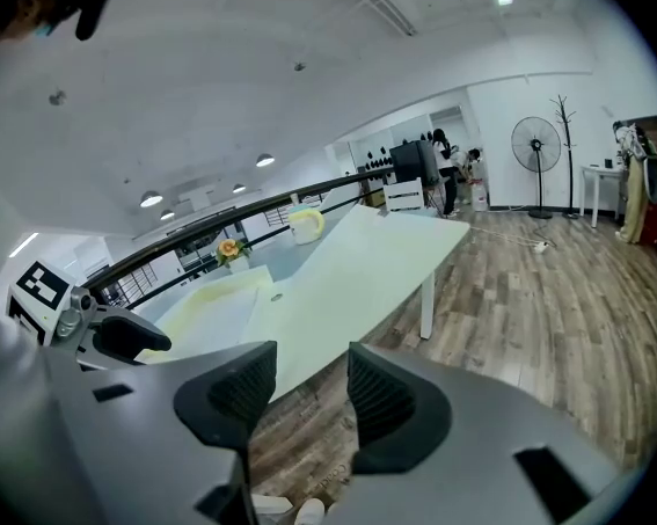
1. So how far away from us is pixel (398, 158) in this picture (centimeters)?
177.6
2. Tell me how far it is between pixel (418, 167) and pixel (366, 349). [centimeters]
211.5
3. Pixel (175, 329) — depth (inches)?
11.5
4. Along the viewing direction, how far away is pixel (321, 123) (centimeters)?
369.2
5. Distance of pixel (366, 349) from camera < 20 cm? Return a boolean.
True
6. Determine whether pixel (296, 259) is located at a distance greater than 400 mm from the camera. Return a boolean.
True
